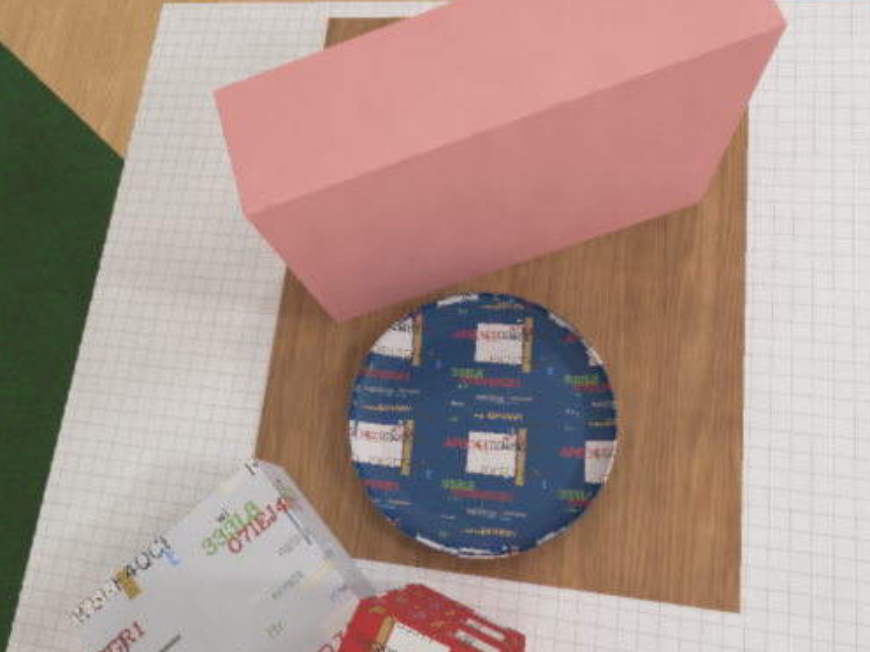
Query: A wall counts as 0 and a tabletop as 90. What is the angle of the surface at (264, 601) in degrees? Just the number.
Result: 90
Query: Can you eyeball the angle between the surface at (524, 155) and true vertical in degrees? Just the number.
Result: 0
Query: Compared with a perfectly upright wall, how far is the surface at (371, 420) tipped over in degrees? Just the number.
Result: 71
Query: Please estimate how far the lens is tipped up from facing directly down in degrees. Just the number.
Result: 18
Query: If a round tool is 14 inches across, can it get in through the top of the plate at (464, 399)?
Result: No.
